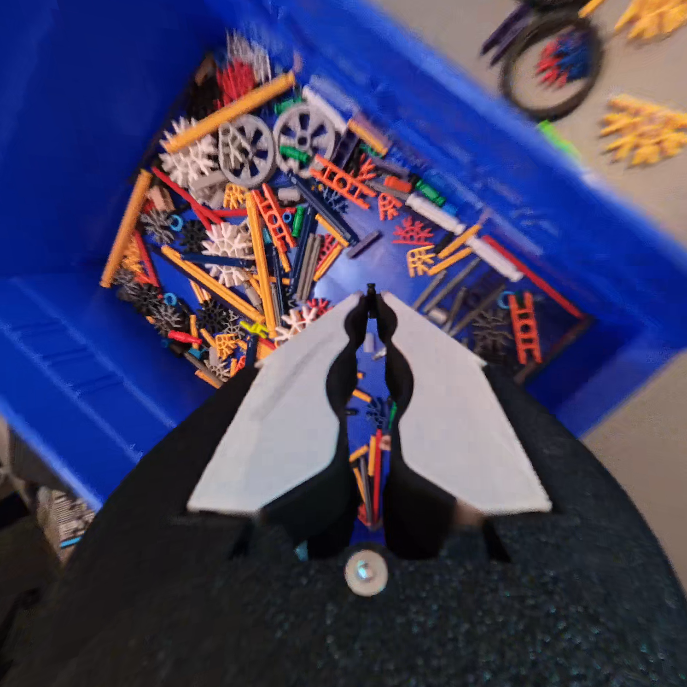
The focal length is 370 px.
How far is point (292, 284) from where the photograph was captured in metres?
0.23

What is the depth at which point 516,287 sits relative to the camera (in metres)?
0.19

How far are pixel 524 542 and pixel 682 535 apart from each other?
0.21 meters

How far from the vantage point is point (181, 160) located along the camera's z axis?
23.4 centimetres

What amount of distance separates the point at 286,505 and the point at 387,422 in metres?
0.17

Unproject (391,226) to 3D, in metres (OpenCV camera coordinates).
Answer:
(0.028, -0.066, 0.205)

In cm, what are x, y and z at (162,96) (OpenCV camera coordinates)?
(-10.2, -14.2, 21.9)

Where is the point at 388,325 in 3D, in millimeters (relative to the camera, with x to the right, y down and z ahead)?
(15, -6, 118)

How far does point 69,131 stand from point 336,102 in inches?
5.46

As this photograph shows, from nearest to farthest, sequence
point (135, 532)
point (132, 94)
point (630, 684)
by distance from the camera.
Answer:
point (630, 684) → point (135, 532) → point (132, 94)

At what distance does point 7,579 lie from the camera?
65.63 inches

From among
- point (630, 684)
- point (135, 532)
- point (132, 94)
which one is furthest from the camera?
point (132, 94)

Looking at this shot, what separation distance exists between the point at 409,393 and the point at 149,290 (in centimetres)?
23.0

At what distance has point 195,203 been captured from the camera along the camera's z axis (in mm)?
236

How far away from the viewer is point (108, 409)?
0.21 m

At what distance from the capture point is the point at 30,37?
166 mm

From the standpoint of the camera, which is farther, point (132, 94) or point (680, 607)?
point (132, 94)

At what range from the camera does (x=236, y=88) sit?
216 millimetres

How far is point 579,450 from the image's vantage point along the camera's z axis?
0.07 meters

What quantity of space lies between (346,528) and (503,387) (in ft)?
0.59

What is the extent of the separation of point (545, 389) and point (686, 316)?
7.5 cm
